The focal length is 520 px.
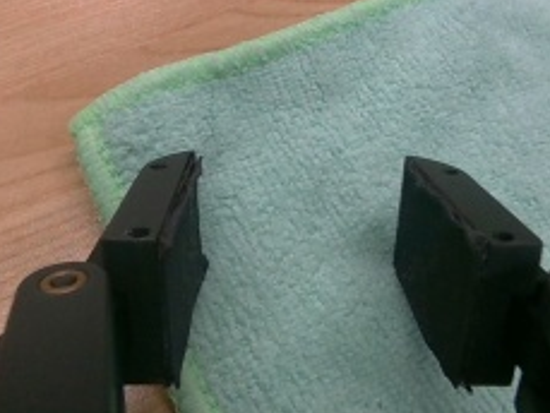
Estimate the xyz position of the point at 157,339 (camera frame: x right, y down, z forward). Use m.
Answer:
(-0.017, 0.019, 0.075)

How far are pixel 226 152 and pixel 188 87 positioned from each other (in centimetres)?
1.8

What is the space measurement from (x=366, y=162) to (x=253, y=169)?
0.02m

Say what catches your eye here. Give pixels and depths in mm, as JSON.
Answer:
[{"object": "cloth", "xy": [503, 63], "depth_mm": 134}]

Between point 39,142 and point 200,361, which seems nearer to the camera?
point 200,361

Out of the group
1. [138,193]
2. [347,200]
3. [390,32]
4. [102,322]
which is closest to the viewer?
[102,322]

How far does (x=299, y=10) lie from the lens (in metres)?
0.14

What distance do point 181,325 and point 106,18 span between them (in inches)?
3.53

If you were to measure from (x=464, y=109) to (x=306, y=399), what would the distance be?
77 millimetres

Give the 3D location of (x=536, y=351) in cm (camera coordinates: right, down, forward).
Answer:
(3.5, 2.0, 7.0)

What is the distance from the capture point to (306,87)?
120 millimetres

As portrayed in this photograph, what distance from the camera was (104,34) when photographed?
0.13 meters

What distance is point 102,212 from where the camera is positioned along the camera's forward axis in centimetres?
10.7

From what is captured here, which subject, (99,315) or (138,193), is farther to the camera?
(138,193)

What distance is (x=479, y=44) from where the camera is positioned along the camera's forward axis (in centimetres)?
13.6

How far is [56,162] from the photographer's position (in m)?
0.11

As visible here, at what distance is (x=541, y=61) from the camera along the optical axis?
0.449 ft

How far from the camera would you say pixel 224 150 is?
0.11 metres
